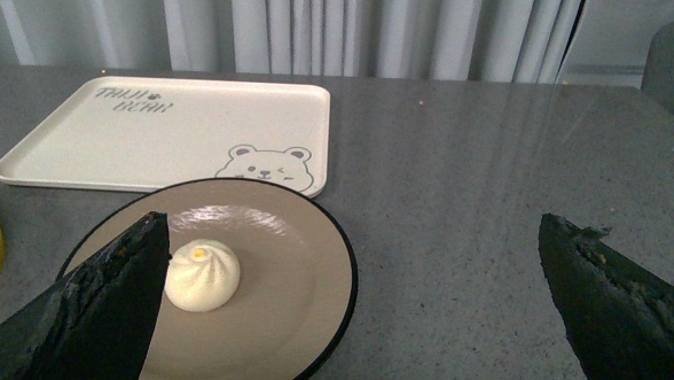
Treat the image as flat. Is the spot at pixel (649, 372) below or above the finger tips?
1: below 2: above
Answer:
1: below
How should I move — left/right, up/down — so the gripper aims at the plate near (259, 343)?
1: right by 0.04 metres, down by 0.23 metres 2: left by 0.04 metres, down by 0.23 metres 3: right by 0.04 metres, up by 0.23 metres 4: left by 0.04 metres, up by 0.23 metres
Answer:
2: left by 0.04 metres, down by 0.23 metres
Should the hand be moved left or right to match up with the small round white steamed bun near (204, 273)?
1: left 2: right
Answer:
1: left
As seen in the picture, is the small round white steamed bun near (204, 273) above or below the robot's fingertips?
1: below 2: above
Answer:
1: below
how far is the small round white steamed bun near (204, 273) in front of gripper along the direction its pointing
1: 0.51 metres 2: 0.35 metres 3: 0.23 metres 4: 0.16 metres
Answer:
4: 0.16 metres
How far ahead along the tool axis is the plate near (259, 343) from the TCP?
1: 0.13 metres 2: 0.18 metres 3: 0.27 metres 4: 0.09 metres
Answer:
1: 0.13 metres
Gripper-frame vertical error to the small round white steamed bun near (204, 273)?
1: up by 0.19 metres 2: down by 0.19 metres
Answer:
2: down by 0.19 metres
